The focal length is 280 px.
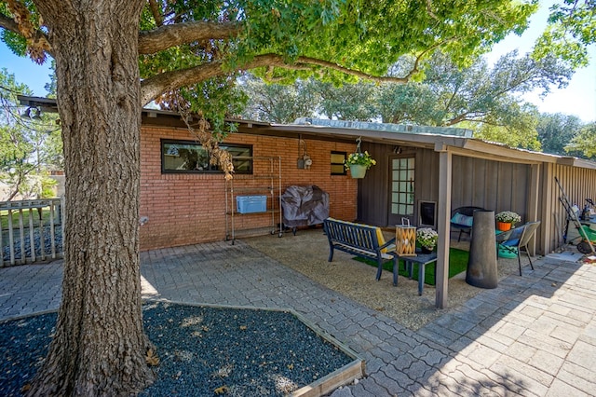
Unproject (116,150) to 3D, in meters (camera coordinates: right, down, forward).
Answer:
(-1.29, -0.34, 1.98)

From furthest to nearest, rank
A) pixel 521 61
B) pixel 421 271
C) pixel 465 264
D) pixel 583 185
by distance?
pixel 521 61 > pixel 583 185 > pixel 465 264 > pixel 421 271

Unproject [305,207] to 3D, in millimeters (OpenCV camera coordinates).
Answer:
(225, 251, 7918)

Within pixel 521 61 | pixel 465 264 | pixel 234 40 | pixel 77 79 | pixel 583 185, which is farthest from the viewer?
pixel 521 61

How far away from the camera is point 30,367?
2.21 meters

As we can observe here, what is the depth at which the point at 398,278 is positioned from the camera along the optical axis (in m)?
4.42

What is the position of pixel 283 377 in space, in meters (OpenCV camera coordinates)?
(-0.11, 1.38, 2.15)

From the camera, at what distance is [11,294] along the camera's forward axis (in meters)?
3.81

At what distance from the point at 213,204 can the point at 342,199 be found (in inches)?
177

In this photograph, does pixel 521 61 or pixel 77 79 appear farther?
pixel 521 61

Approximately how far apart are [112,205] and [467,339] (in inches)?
134

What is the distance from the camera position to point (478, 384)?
2180mm

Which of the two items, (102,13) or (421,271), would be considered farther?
(421,271)

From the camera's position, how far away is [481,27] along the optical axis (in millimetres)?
5566

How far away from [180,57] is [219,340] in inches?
180

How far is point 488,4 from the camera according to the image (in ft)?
15.7

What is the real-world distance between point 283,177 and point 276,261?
10.7ft

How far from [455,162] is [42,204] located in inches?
368

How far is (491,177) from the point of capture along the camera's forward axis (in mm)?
6602

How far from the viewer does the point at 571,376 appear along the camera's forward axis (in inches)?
89.7

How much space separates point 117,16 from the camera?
200cm

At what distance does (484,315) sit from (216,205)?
5.91 metres

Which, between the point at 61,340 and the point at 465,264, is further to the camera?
the point at 465,264
